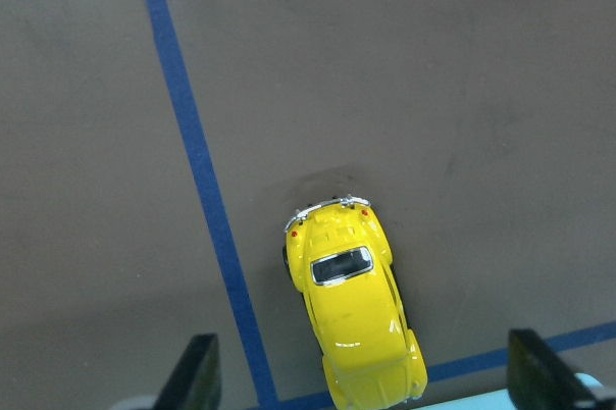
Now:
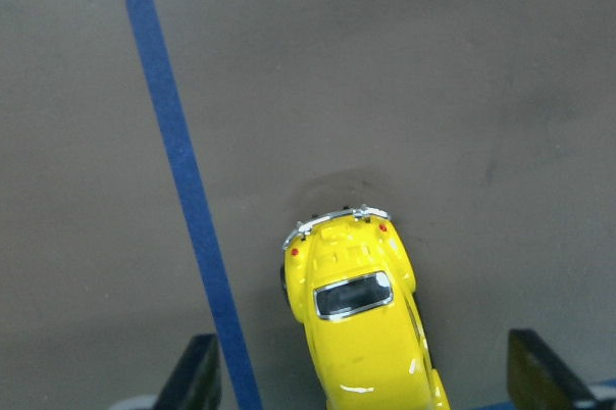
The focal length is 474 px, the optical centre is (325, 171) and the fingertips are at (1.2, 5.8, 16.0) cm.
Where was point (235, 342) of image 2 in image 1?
[245, 311]
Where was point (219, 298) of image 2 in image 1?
[232, 275]
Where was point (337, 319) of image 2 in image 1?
[329, 285]
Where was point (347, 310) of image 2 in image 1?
[336, 277]
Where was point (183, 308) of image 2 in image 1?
[202, 284]
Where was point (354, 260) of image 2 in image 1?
[342, 238]
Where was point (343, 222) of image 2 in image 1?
[332, 209]
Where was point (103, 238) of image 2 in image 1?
[135, 227]
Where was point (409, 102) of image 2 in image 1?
[383, 111]
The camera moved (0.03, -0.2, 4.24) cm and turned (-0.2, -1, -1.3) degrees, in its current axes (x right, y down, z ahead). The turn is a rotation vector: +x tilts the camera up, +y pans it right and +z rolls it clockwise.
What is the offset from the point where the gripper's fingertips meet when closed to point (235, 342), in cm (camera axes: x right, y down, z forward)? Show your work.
Same point in image 1: (245, 311)
Lens distortion: small
Without the rotation = (245, 311) rotated by (0.2, 1, 1.3) degrees = (250, 307)
Parallax in y = 307 - 342 = -35 px
Pixels from centre = 307 - 171 = 136 px
Depth = (focal length * move down - pixels from centre * move ahead) / parallax = (474 * (-0.2) - 136 * 4.24) / (-35) = (-94.8 - 576.64) / (-35) = -671.44 / (-35) = 19.2 cm
Right of the camera = (x - centre x) * depth / focal length = (235 - 325) * 19.2 / 474 = -3.6 cm
Down from the camera = (y - centre y) * depth / focal length = (342 - 171) * 19.2 / 474 = 6.9 cm
Offset = (right, down, depth) - fingertips = (-3.6, 6.9, 19.2) - (1.2, 5.8, 16.0) = (-4.8, 1.1, 3.2) cm
Between the fingers? no
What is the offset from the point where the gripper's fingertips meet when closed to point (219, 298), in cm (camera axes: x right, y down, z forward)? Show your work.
Same point in image 1: (232, 275)
Lens distortion: small
Without the rotation = (232, 275) rotated by (0.2, 1, 1.3) degrees = (238, 271)
Parallax in y = 271 - 298 = -27 px
Pixels from centre = 271 - 171 = 100 px
Depth = (focal length * move down - pixels from centre * move ahead) / parallax = (474 * (-0.2) - 100 * 4.24) / (-27) = (-94.8 - 424) / (-27) = -518.8 / (-27) = 19.2 cm
Right of the camera = (x - centre x) * depth / focal length = (219 - 325) * 19.2 / 474 = -4.3 cm
Down from the camera = (y - centre y) * depth / focal length = (298 - 171) * 19.2 / 474 = 5.1 cm
Offset = (right, down, depth) - fingertips = (-4.3, 5.1, 19.2) - (1.2, 5.8, 16.0) = (-5.5, -0.7, 3.2) cm
Between the fingers? no
